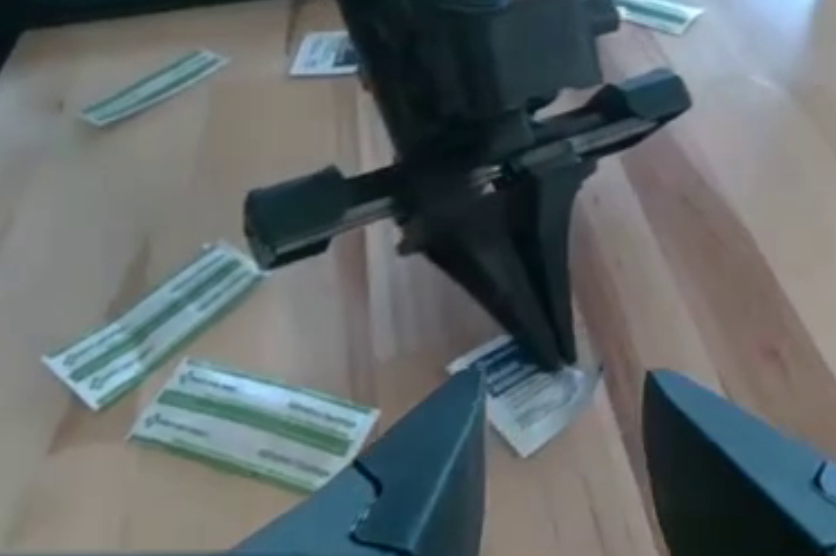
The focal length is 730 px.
Query: In which direction, rightward or leftward from the camera, would a sideways sweep of the narrow green-and-white strip packet @ (276, 432) bring it into contact with the small white packet @ (539, 398)?
Result: Rightward
Query: After rotating this photo by 180 degrees, is the small white packet @ (539, 398) to the right or left of the narrow green-and-white strip packet @ (276, 432)?
Result: Left
